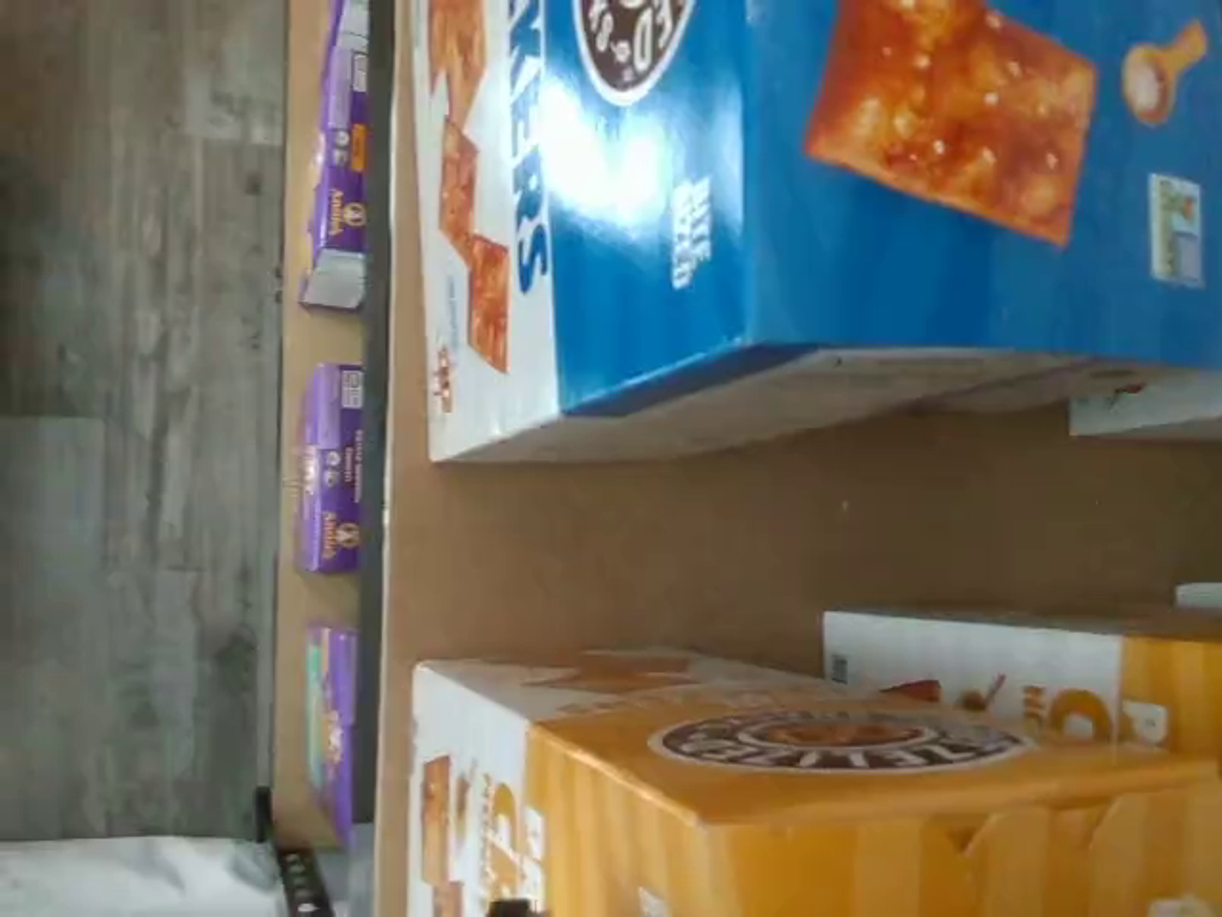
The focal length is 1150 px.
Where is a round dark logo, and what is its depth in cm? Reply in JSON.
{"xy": [774, 740], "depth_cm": 16.4}
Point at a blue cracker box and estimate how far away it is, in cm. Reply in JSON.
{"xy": [718, 220], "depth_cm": 13.8}
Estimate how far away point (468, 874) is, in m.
0.23
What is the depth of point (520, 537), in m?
0.33
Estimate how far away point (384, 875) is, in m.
0.31
